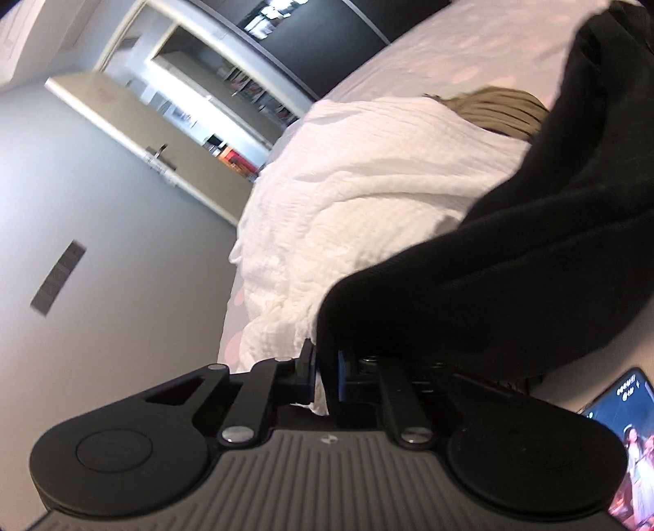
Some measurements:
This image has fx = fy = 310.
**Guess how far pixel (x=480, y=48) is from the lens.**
~1.6ft.

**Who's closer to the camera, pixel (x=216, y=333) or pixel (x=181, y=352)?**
Pixel (x=181, y=352).

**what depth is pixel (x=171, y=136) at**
~6.3ft.

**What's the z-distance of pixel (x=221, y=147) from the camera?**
~11.7ft.

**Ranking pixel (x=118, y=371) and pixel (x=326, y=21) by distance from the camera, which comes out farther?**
Pixel (x=326, y=21).

